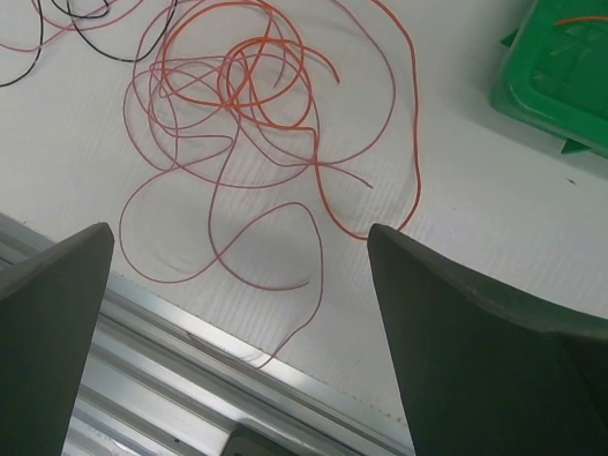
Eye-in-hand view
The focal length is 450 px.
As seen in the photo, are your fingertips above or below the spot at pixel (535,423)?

above

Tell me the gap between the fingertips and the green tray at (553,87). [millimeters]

236 millimeters

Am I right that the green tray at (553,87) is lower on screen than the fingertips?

no

